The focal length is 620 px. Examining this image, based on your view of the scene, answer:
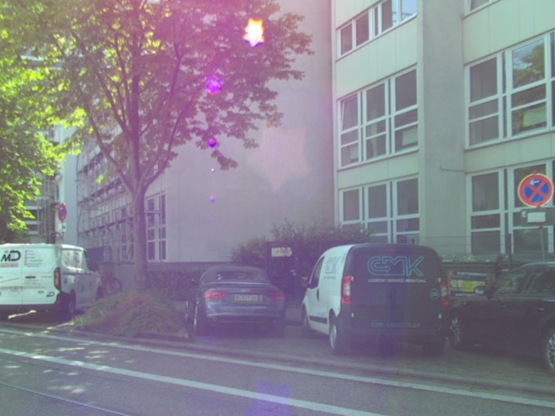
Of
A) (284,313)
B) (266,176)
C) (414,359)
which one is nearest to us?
(414,359)

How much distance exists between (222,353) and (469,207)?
14716mm

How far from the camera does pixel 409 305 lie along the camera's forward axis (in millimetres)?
9282

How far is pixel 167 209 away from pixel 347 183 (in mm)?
7434

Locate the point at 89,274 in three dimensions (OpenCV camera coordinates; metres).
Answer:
(-5.38, 1.82, 17.27)

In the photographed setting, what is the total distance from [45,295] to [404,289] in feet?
29.7

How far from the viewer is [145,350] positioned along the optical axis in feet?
34.6

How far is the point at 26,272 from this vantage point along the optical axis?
14388 mm

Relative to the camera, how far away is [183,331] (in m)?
12.2

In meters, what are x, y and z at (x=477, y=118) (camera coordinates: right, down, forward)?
(6.71, -2.92, 22.40)

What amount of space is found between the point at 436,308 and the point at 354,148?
700 inches

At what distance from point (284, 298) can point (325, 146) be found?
17411 mm

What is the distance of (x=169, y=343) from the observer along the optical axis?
36.0 feet

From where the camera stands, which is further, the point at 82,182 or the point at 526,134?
the point at 82,182

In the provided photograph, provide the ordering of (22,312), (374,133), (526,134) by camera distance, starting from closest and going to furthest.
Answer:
(22,312) → (526,134) → (374,133)

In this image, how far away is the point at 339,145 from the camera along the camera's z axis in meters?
26.9

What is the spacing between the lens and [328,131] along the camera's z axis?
28.8 metres

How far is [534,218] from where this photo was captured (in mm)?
23489

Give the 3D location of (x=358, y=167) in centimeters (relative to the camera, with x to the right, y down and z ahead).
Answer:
(313, -153, 2545)

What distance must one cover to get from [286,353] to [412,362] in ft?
6.46

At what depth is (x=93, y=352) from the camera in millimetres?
10119

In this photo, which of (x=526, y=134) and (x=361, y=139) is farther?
(x=361, y=139)

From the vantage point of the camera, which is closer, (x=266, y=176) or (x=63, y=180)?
(x=266, y=176)
